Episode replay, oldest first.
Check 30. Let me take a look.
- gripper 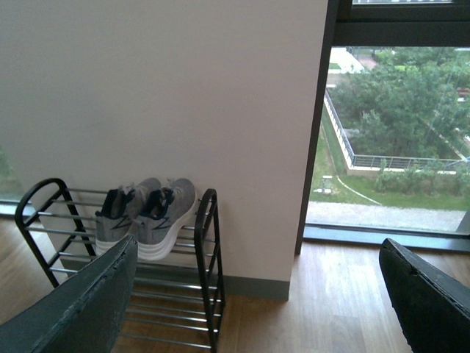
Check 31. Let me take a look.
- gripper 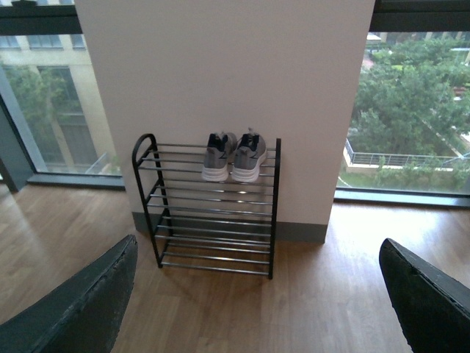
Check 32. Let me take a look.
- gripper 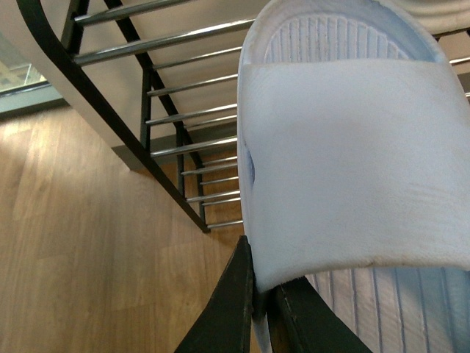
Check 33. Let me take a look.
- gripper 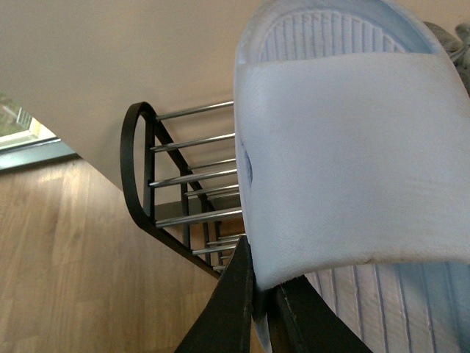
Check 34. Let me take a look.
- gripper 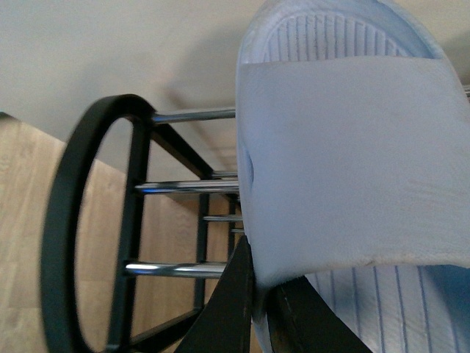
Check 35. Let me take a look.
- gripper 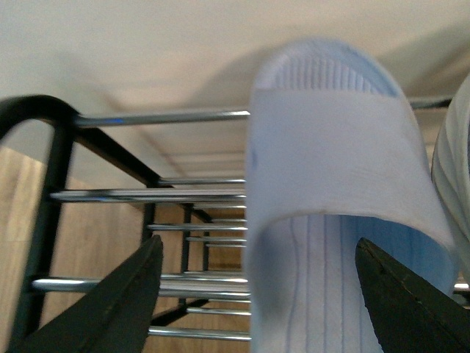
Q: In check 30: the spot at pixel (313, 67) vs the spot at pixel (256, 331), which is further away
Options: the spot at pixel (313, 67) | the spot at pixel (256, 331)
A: the spot at pixel (256, 331)
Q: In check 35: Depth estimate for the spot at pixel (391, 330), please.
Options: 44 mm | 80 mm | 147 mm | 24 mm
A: 80 mm
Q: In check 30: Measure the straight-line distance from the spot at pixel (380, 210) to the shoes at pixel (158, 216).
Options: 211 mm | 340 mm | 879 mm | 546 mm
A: 879 mm
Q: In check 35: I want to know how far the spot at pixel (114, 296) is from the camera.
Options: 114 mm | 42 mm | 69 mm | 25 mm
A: 69 mm
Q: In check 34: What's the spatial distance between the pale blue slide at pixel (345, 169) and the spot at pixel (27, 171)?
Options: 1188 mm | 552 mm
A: 1188 mm
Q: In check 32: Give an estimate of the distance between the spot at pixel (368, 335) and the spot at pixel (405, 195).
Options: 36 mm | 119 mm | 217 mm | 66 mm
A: 66 mm
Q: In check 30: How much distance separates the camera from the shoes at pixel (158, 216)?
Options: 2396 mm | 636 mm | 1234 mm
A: 636 mm
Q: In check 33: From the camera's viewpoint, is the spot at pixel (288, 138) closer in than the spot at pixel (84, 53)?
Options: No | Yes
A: Yes
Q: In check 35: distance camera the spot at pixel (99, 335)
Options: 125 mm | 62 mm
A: 62 mm
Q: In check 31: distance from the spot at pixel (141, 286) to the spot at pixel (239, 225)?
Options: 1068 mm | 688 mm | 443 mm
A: 443 mm
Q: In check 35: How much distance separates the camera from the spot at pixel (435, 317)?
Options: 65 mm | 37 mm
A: 65 mm
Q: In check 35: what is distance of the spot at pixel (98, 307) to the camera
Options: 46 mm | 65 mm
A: 65 mm
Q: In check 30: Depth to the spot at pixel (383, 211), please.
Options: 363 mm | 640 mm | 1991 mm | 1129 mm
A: 1129 mm
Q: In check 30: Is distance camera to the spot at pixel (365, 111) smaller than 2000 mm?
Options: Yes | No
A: Yes
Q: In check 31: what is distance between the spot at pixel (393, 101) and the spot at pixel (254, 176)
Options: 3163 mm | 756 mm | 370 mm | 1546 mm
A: 756 mm
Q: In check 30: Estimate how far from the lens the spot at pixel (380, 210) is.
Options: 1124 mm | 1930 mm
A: 1124 mm
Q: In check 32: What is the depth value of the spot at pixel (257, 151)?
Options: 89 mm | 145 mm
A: 89 mm
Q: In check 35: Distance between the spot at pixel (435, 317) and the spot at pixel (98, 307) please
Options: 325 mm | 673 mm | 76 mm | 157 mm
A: 76 mm
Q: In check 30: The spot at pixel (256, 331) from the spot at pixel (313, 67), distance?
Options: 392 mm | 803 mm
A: 803 mm
